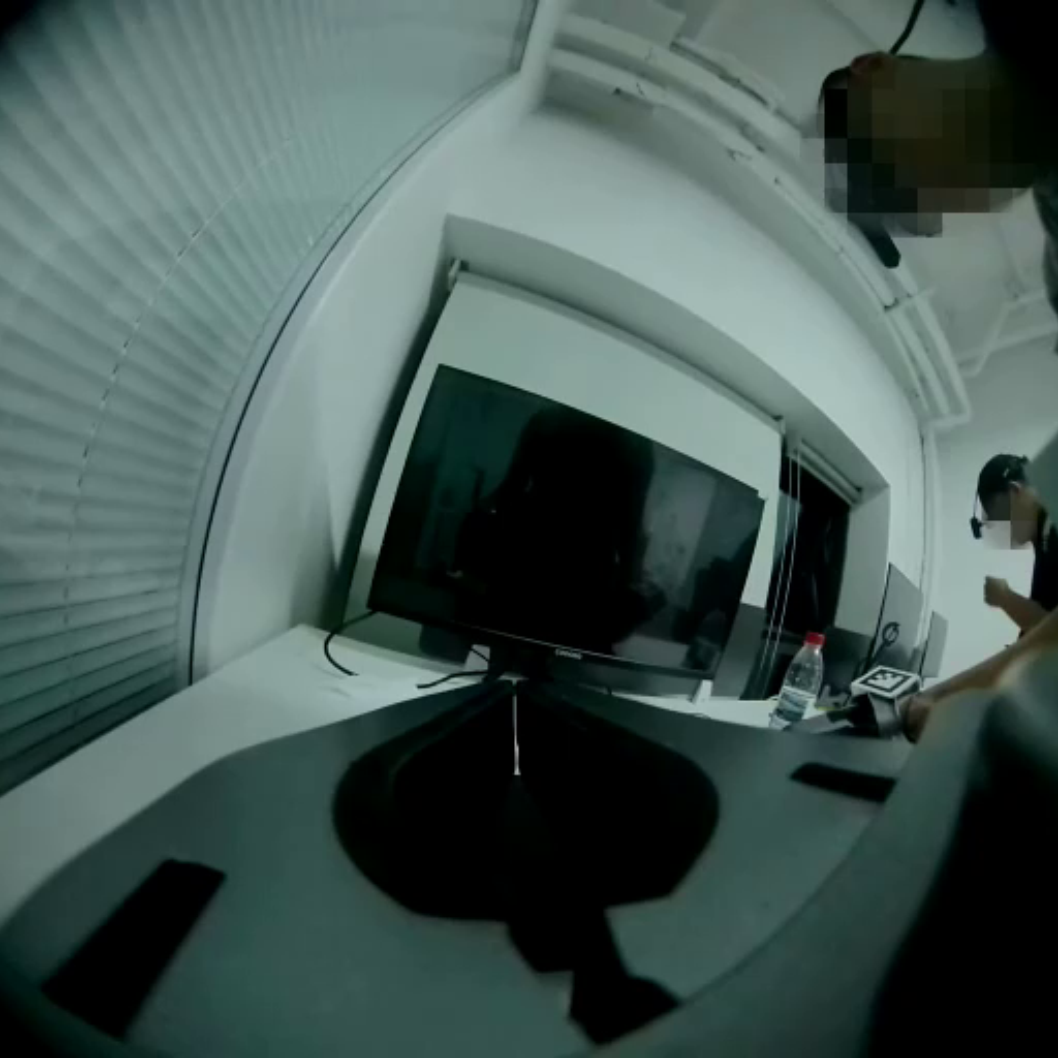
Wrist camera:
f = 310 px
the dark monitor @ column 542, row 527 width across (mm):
377
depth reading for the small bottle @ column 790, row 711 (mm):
371
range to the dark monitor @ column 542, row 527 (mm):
452
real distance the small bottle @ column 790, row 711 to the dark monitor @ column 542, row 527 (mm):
516
